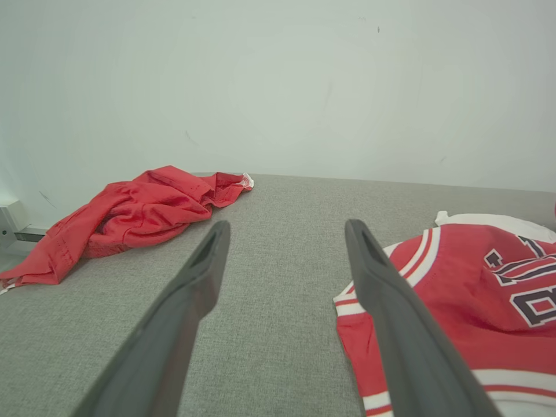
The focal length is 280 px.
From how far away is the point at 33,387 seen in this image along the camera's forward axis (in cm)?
19.1

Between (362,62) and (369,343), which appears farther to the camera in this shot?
(362,62)

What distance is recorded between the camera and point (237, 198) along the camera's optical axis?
427mm

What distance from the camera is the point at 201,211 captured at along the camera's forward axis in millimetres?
347

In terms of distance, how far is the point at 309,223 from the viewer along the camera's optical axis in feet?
1.159

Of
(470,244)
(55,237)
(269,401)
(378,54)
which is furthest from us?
(378,54)

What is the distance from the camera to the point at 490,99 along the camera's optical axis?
1.880 feet

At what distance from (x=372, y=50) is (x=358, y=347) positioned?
568 mm

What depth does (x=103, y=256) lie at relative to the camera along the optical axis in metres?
0.311

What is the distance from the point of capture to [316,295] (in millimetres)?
253

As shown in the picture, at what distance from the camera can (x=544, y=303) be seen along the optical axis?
0.196 metres

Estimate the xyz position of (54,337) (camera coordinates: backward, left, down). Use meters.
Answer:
(-0.226, 0.187, 0.108)

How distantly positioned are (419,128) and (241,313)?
57.2 centimetres

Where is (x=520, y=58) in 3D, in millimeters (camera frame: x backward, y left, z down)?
(-535, -476, -296)

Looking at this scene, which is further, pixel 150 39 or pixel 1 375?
pixel 150 39

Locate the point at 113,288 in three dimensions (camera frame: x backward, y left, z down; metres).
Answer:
(-0.269, 0.159, 0.078)

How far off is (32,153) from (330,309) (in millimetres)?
895

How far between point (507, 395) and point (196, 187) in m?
0.344

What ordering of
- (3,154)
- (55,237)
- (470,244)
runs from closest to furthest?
(470,244) < (55,237) < (3,154)

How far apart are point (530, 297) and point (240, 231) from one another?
0.912 ft

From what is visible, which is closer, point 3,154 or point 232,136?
point 232,136

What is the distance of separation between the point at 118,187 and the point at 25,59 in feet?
1.966

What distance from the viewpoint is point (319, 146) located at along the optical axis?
2.161 ft
